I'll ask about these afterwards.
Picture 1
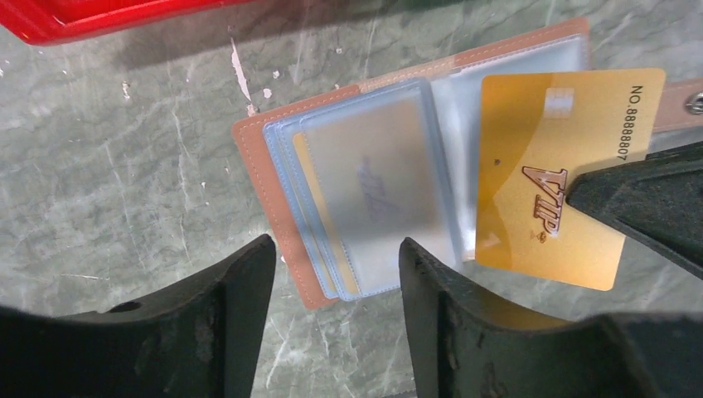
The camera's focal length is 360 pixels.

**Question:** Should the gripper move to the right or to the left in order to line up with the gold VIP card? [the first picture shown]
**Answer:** right

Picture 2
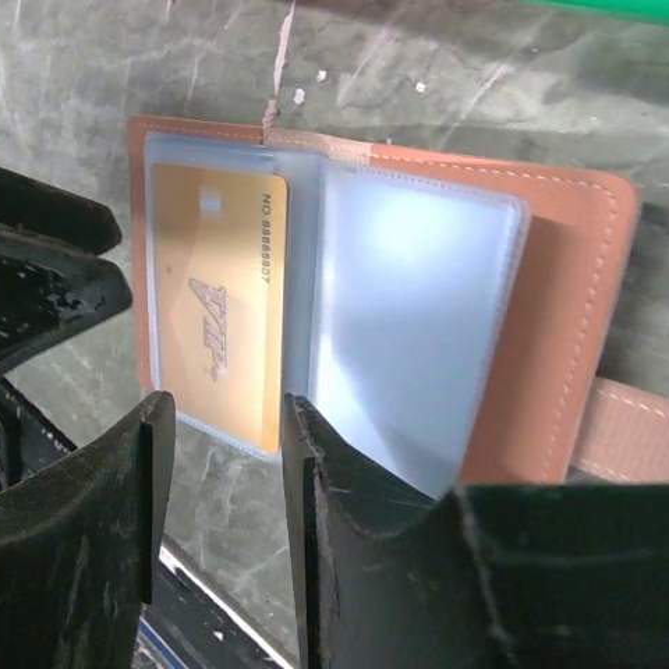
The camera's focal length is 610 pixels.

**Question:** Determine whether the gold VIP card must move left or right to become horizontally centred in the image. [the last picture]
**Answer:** right

